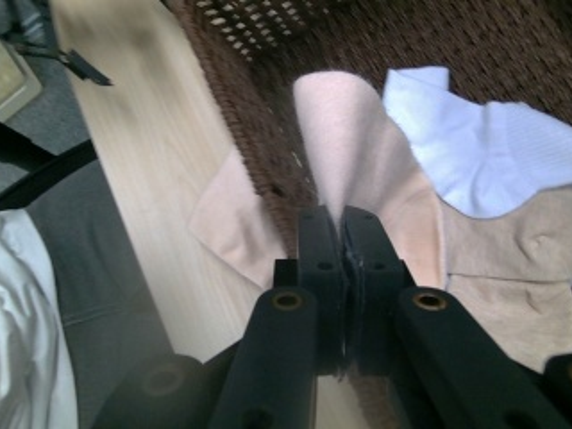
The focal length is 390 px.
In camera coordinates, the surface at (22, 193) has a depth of 63.2 cm.
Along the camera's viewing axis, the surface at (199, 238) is 32.0 cm out.
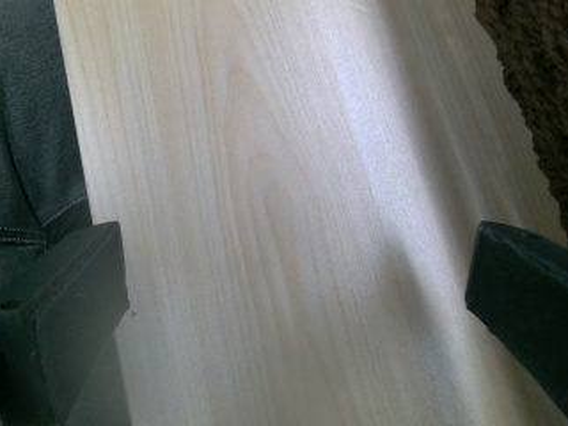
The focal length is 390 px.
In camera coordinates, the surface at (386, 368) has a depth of 13.3 cm.
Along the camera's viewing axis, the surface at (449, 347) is 13.2 cm out.
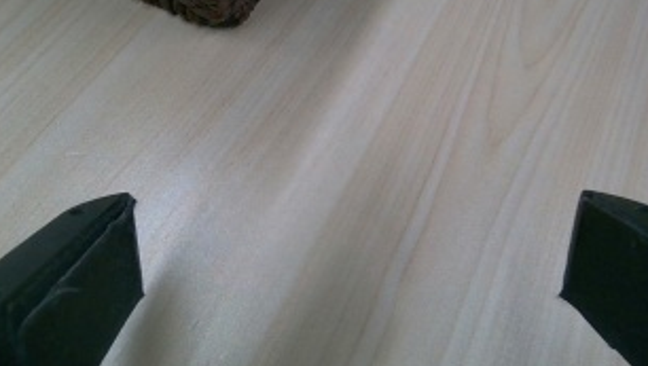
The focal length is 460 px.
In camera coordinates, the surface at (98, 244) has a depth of 7.3 cm.
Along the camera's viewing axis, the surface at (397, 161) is 14.6 cm out.
